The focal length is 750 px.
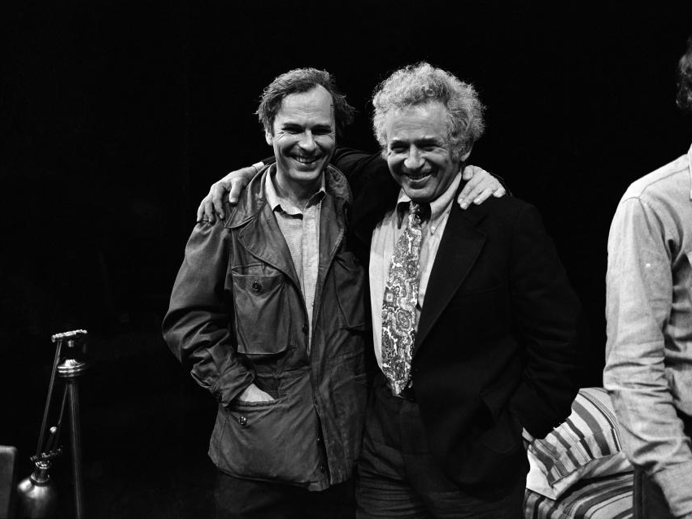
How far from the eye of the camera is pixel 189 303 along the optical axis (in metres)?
2.10

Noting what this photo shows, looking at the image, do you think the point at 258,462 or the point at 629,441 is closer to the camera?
the point at 629,441

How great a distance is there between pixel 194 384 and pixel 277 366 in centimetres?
149

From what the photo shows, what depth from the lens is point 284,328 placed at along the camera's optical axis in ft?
6.75

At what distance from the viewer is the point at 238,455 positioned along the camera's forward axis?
6.73 feet

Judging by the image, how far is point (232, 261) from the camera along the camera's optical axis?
6.92 ft

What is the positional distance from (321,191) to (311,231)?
0.12 metres

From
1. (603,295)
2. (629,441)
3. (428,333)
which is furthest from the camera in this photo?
(603,295)

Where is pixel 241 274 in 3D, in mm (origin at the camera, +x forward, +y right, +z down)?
(2093, -291, 42)

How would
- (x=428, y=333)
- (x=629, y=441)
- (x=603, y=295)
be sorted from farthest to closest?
(x=603, y=295)
(x=428, y=333)
(x=629, y=441)

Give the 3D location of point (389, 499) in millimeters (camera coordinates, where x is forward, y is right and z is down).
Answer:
(1987, 116, 638)

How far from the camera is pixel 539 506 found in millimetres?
2870

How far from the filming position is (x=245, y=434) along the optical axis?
205 cm

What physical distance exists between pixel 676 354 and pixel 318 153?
1.07 m

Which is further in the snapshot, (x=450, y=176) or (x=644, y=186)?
(x=450, y=176)

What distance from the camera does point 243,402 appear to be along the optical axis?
2060 millimetres

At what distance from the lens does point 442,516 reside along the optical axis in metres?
1.92

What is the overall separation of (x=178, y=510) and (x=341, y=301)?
70.4 inches

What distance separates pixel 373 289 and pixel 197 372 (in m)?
0.55

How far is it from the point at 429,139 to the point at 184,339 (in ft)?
2.87

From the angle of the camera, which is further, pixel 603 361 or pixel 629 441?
pixel 603 361

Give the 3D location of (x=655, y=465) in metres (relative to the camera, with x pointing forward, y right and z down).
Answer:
(1.39, 0.58, 0.38)

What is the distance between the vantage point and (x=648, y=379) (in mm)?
1416
